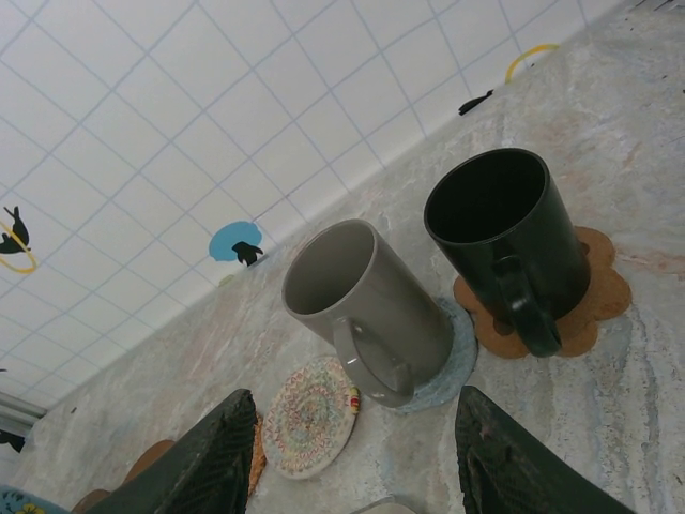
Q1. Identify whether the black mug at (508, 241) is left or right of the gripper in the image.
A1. right

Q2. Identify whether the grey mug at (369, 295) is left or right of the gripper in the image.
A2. right

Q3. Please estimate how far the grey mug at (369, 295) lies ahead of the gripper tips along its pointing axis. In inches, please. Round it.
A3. 6

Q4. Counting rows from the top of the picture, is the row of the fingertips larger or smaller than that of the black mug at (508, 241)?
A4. larger

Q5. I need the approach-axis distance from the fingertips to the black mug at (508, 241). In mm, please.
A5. 144

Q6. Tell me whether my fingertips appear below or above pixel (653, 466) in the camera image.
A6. above

